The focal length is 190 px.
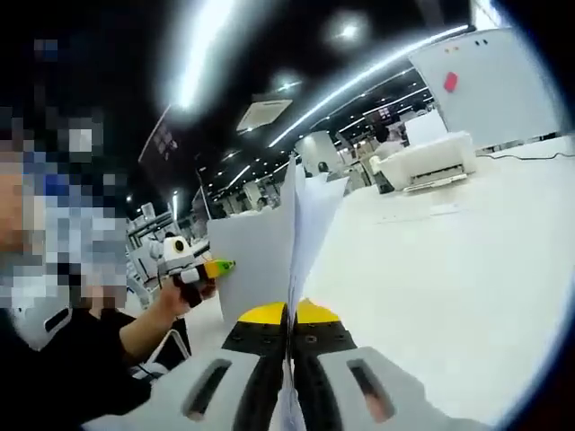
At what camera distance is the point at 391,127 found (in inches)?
97.32

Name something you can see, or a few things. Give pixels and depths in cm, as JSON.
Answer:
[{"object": "printer", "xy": [427, 162], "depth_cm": 54.8}]

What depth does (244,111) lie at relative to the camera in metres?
2.970

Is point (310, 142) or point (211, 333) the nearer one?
point (211, 333)

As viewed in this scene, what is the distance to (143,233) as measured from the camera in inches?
148.27

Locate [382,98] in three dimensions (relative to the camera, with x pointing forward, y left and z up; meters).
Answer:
(4.177, -2.715, 3.470)

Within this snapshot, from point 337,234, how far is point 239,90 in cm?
284.7

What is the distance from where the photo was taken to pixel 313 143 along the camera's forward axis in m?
5.366

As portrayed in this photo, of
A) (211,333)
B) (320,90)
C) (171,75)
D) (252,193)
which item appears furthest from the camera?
(252,193)

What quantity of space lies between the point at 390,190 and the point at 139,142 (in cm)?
332.5

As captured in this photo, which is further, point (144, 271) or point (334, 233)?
point (144, 271)

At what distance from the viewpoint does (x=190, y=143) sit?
2.449ft

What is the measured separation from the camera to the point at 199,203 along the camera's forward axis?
0.918 meters

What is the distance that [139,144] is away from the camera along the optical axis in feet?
7.103

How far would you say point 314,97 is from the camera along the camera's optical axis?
345.8 cm

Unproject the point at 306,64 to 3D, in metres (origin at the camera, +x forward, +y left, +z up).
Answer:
(2.279, -0.293, 2.466)

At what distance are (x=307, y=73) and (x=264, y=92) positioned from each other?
32.51 inches

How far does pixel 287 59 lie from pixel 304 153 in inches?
133.17
